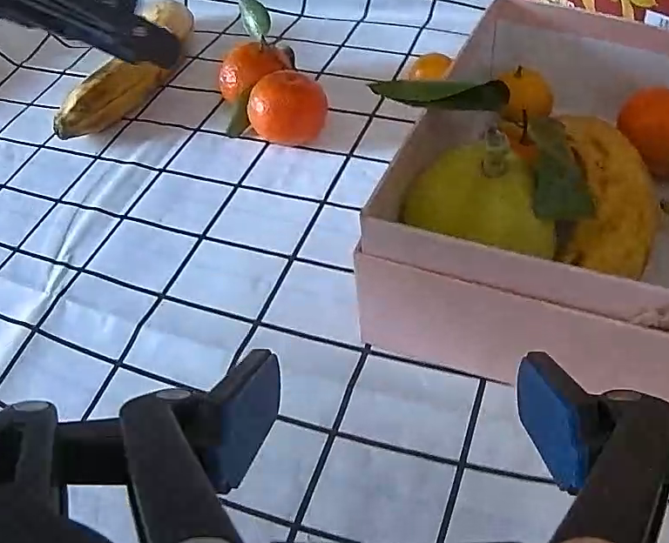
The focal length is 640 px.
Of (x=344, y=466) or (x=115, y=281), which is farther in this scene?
(x=115, y=281)

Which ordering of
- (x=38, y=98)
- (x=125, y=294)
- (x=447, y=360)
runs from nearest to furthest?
1. (x=447, y=360)
2. (x=125, y=294)
3. (x=38, y=98)

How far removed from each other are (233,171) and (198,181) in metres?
0.019

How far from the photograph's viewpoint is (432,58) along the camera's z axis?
1.192 ft

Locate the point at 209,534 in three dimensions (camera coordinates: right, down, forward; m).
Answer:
(-0.013, 0.028, 0.064)

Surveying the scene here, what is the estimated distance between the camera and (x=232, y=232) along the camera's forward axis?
309 millimetres

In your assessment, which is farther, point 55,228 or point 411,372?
point 55,228

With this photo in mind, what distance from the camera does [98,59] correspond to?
1.444 ft

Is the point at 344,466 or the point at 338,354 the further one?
the point at 338,354

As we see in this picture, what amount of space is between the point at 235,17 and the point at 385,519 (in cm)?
39.1

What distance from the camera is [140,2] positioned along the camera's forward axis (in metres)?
0.474

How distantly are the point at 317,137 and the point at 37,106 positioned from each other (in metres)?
0.206

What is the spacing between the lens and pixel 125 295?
285 mm

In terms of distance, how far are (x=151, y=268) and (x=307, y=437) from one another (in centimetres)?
11.5

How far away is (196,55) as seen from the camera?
431mm

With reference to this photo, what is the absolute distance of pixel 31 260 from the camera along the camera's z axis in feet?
0.995

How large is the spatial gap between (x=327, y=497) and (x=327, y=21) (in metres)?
0.353

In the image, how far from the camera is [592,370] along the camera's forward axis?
0.213 metres

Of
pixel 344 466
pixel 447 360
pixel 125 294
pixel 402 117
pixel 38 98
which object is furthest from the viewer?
pixel 38 98

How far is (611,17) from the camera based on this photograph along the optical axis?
0.994 feet

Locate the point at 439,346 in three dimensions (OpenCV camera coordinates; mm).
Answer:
(39, 28, 239)

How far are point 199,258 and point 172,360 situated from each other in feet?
0.188

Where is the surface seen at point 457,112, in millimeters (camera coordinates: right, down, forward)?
(51, -66, 262)
